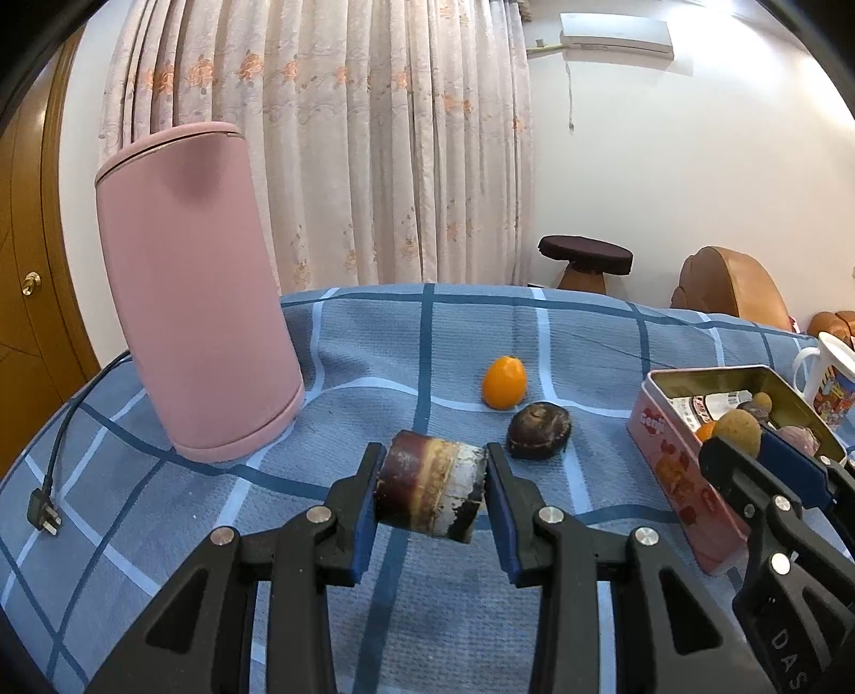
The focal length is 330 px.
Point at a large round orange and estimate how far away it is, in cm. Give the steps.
Position in the image: (503, 386)
Edges: (504, 356), (504, 409)
Size in the image = 409 - 356 = 53 px
Actual size ≈ 4.0 cm
Depth = focal length · actual size / size in the image = 330 · 4.0 / 53 = 24.9 cm
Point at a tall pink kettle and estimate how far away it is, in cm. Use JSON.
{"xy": [182, 239], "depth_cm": 13.7}
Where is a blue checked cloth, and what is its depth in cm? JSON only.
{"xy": [434, 617], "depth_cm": 11.9}
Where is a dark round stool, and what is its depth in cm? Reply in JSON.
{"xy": [589, 259], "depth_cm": 170.7}
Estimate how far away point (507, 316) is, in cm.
28.7
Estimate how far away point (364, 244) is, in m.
1.181
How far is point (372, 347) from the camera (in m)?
0.294
